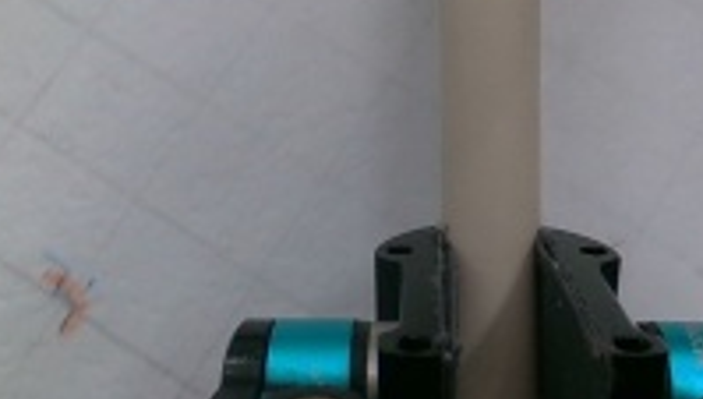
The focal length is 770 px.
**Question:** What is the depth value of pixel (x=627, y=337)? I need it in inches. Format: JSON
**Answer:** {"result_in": 3}

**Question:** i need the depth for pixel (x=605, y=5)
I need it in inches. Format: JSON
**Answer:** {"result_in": 5}

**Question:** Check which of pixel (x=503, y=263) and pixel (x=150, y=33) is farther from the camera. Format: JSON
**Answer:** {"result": "pixel (x=150, y=33)"}

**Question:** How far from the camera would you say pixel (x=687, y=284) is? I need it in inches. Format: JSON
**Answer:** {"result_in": 5}

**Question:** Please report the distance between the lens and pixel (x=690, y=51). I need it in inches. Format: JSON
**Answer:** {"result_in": 5}

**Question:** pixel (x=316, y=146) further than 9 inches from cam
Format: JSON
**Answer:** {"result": false}

